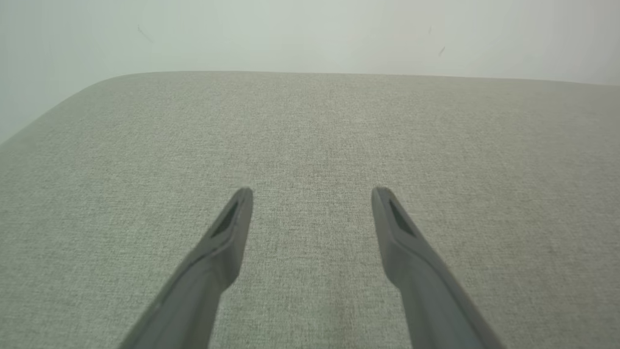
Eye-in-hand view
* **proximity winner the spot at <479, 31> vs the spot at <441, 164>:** the spot at <441, 164>
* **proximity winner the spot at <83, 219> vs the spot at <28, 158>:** the spot at <83, 219>
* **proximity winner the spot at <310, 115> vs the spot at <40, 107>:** the spot at <310, 115>
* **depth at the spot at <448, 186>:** 22.9 centimeters
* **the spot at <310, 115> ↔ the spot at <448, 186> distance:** 15.3 centimeters
